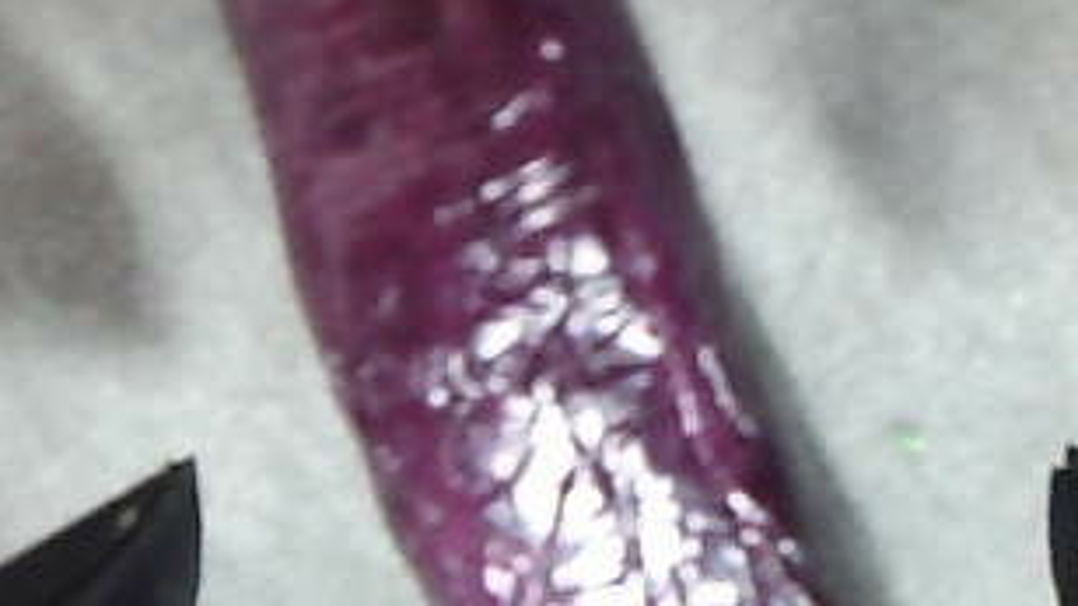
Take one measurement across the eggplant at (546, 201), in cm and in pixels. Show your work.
Real size ≈ 3.3 cm
Opposite edges: (301, 303), (680, 146)
Size in the image = √((680 - 301)² + (303 - 146)²) = 410 px
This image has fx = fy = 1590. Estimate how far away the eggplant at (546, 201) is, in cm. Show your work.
Depth = focal length · real size / size in the image = 1590 · 3.3 / 410 = 12.8 cm
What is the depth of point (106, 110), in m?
0.143
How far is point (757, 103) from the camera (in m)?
0.152
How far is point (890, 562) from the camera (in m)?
0.170
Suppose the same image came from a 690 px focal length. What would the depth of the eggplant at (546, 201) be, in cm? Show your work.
Depth = focal length · real size / size in the image = 690 · 3.3 / 410 = 5.6 cm
